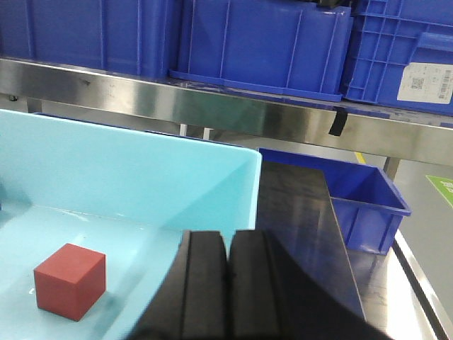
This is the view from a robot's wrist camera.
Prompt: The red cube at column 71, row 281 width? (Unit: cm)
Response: Maybe 6 centimeters.

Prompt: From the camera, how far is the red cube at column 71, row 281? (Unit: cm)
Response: Depth: 23 centimeters.

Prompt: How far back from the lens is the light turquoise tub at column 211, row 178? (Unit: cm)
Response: Maybe 34 centimeters.

